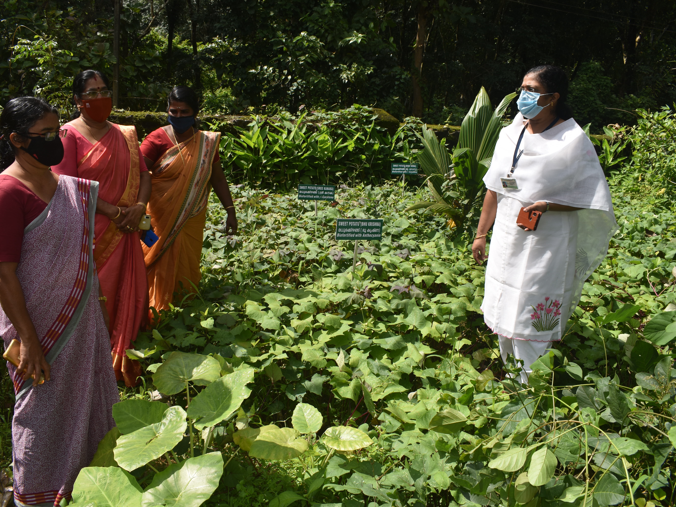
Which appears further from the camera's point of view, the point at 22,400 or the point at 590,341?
the point at 590,341

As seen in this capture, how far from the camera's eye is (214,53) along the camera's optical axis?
1341 centimetres

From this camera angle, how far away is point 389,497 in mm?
1501

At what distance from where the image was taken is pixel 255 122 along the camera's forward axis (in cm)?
664

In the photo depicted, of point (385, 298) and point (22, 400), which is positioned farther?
point (385, 298)

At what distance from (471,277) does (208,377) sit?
7.11ft

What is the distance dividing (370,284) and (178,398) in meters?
1.31

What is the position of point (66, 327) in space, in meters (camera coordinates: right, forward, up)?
(-0.98, 1.78, -0.27)

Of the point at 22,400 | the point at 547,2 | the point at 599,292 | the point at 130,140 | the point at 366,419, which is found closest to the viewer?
the point at 22,400

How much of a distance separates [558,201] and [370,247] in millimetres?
1765

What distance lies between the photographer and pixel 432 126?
7593mm

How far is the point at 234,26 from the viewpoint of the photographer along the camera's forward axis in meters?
10.8

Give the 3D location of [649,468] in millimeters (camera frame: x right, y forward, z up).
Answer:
(866, 1424, -598)

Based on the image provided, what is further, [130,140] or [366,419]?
[130,140]

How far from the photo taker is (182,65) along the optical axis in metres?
15.0

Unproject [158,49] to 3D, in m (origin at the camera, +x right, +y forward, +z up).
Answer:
(-6.38, 17.63, 7.27)

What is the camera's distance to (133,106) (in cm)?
820

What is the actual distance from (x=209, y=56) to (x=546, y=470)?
591 inches

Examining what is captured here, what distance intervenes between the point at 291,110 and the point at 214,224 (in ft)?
20.2

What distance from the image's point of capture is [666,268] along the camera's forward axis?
3.48 m

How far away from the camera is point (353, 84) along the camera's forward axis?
10.0m

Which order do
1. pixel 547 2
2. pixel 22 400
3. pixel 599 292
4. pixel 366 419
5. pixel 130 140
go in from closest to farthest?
pixel 22 400
pixel 366 419
pixel 130 140
pixel 599 292
pixel 547 2

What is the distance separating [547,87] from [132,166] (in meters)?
2.10
